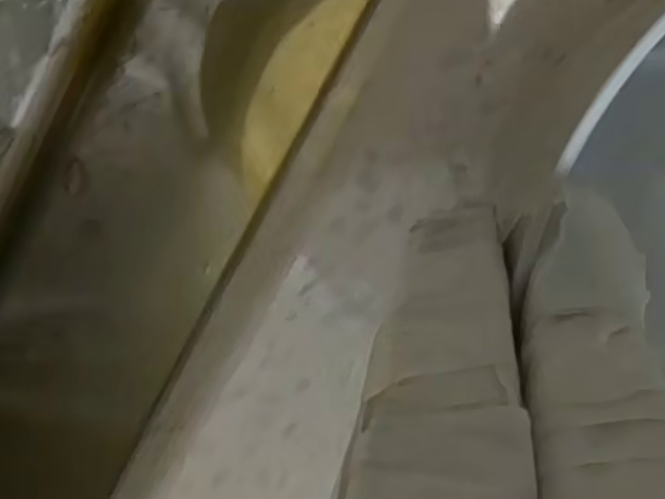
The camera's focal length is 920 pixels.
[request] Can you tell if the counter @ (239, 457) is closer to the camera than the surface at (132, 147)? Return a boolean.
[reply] true
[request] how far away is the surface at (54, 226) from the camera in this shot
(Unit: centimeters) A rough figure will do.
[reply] approximately 35 cm
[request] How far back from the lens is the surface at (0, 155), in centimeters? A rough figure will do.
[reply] approximately 35 cm
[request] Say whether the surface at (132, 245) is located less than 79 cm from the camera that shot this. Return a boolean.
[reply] true
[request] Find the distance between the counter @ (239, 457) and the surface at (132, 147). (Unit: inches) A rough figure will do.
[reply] approximately 8 in
